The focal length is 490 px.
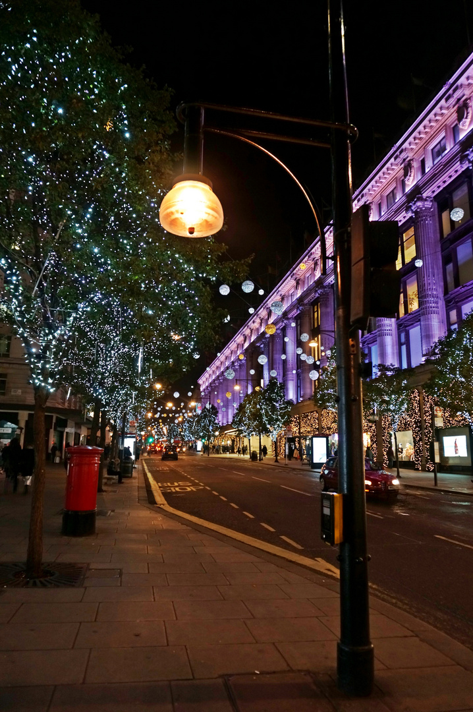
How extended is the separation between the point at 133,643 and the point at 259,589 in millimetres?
2602

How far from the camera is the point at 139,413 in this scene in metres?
46.8

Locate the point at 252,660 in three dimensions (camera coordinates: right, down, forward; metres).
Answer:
(0.15, 2.78, 4.51)

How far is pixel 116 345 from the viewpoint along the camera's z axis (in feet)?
67.8

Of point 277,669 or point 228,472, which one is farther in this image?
point 228,472

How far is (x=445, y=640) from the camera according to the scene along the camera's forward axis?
207 inches

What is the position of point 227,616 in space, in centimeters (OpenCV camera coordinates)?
(-10, 304, 578)

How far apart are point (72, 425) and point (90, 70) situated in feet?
159

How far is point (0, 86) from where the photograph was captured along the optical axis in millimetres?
8391

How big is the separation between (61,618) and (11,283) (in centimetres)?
701

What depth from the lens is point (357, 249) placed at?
14.4ft

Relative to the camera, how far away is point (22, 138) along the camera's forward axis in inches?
334

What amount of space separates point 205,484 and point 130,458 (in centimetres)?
607

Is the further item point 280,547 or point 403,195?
point 403,195

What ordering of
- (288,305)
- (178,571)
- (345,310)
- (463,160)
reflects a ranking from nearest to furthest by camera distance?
(345,310) → (178,571) → (463,160) → (288,305)

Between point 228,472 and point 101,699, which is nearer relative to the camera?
point 101,699

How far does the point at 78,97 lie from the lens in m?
8.70

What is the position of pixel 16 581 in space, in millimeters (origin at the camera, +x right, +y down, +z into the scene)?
(-3128, 3193, 7012)

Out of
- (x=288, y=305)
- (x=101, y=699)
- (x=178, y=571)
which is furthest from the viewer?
(x=288, y=305)

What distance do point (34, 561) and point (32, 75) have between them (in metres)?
8.14

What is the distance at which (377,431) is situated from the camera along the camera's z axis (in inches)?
1690

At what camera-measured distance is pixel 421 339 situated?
37.7 metres

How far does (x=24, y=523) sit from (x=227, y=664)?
924cm
